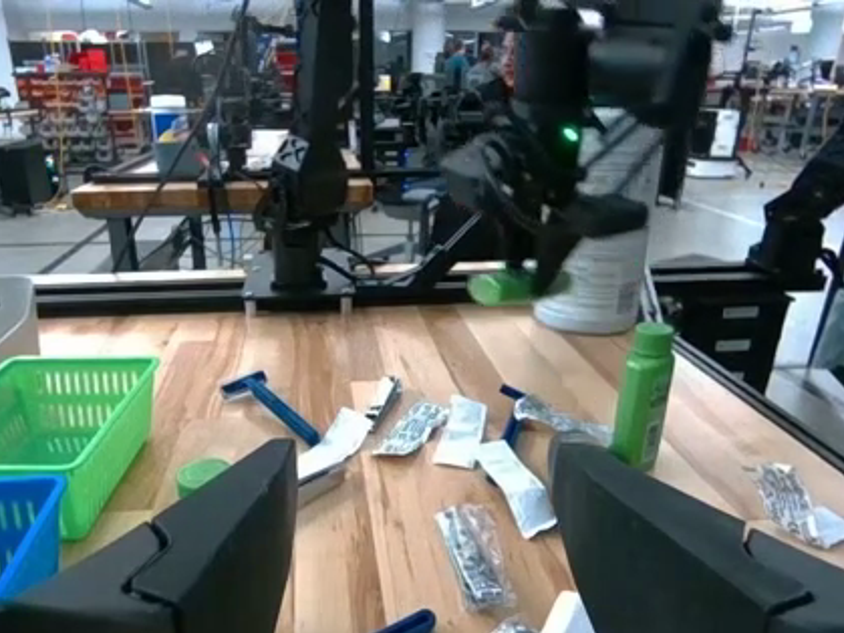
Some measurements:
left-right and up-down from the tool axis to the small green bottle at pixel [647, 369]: Right: 0.157 meters, down: 0.081 meters
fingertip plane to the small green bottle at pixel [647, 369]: 0.280 meters
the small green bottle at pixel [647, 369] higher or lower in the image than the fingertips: Higher
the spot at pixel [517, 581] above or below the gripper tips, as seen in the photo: Below
